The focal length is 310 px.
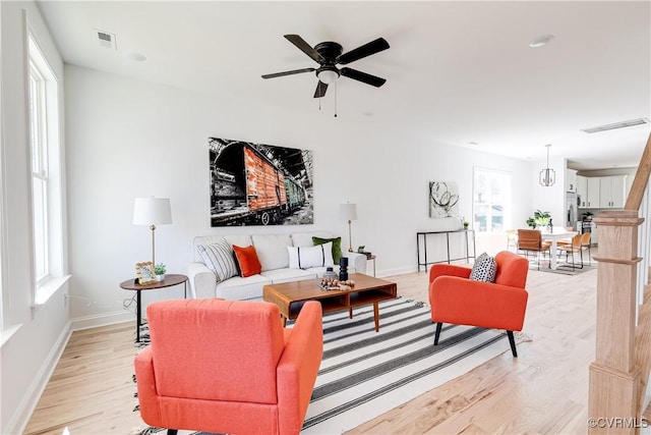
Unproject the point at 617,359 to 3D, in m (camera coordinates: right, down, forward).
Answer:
(1.30, 0.63, 1.35)

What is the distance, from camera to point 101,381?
2.24 metres

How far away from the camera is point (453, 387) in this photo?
212 cm

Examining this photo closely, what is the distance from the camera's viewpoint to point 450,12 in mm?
2270

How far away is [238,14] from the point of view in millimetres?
2311

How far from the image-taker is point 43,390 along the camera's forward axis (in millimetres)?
2105

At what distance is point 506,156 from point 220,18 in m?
7.88

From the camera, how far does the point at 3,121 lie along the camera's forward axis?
5.58 feet

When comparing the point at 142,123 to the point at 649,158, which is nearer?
the point at 649,158

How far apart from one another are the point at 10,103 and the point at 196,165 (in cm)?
204

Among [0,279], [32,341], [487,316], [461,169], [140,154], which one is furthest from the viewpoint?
[461,169]

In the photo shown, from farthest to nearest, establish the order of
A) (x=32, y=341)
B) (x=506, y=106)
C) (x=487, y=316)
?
(x=506, y=106) > (x=487, y=316) > (x=32, y=341)

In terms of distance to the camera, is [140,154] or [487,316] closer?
[487,316]

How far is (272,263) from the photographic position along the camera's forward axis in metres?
3.98

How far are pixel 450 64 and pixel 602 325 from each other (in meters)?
2.64

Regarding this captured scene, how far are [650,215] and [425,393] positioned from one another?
1601 mm

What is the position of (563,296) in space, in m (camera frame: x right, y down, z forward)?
(3.39, 1.13, 4.36)

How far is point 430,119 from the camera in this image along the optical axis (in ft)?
16.2

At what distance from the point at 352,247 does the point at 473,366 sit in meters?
2.99

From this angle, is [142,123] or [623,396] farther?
[142,123]

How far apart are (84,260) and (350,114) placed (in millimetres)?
3901

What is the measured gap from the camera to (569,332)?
121 inches

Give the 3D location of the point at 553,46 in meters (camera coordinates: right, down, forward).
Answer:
(2.03, -1.52, 2.72)
